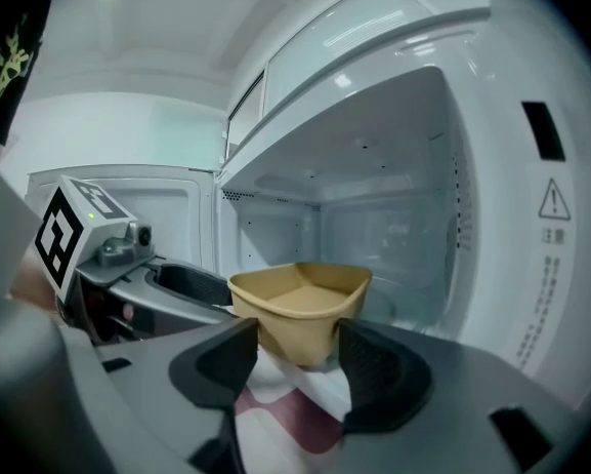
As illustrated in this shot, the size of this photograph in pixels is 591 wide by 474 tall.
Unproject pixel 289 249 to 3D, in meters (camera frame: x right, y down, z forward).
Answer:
(-0.015, 0.030, 0.364)

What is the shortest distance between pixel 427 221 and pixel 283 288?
274mm

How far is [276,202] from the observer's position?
315mm

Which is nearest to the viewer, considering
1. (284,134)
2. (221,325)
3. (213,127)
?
(221,325)

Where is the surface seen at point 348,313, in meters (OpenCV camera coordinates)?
(0.038, 0.054, 0.099)

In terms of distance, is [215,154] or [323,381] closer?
[323,381]

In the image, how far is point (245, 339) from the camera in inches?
2.90

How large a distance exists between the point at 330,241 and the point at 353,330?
331 mm

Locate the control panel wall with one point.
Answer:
(546, 240)

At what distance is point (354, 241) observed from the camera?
346 millimetres

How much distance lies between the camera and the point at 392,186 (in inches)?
9.29

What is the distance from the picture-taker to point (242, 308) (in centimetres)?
10.5

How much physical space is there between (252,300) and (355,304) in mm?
76

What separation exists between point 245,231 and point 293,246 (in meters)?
0.132

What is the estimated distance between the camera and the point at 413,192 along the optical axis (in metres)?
0.234

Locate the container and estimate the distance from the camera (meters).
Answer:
[300,302], 0.154 meters

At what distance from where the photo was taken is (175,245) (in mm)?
209

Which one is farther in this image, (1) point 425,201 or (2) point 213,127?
(2) point 213,127

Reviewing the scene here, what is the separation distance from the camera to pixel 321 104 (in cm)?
7.8
